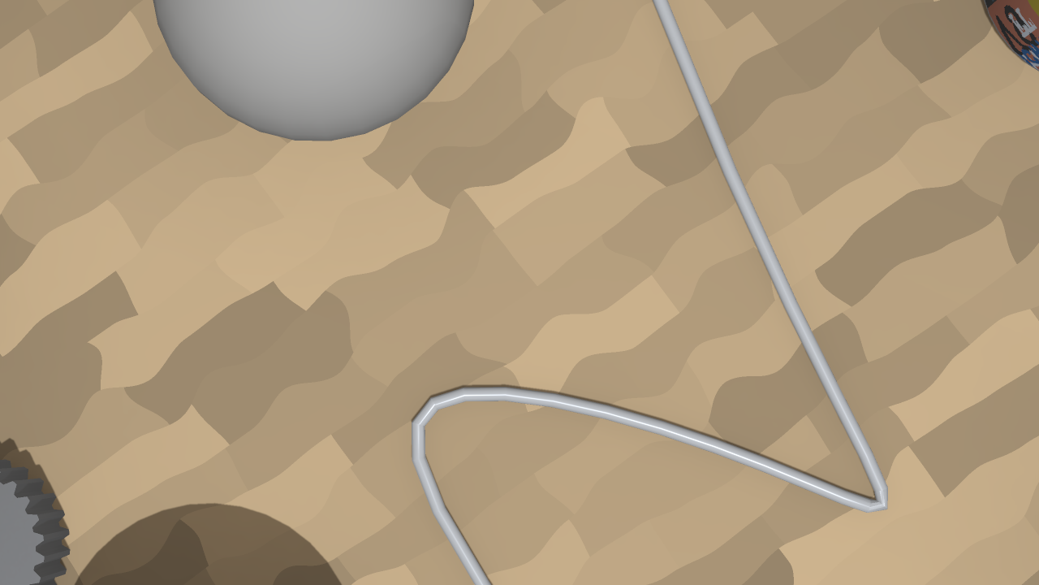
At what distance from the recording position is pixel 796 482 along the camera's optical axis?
1.329ft

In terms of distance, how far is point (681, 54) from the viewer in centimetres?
41.2

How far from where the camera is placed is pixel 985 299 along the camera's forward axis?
41.1cm

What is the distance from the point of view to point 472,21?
1.363 feet

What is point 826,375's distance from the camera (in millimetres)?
406

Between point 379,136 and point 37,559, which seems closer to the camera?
point 37,559

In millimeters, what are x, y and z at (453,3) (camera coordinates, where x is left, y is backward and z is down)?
(13, -368, -58)

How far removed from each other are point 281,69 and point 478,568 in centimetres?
12.0

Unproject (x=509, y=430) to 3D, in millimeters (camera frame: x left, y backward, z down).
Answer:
(2, -409, 31)

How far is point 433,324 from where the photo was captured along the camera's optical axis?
1.346ft

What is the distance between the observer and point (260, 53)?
1.166ft

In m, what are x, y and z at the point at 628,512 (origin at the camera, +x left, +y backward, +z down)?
(-0.024, -0.407, 0.049)

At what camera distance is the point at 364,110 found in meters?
0.369

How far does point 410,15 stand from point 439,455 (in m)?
0.103

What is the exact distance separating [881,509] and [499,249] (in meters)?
0.102

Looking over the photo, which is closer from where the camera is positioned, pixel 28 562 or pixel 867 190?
pixel 28 562

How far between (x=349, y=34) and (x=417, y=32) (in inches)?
0.58

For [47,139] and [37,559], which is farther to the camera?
[47,139]

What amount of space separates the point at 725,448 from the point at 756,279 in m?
0.038

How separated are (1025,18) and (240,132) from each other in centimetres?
17.3

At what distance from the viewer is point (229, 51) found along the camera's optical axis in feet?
1.174
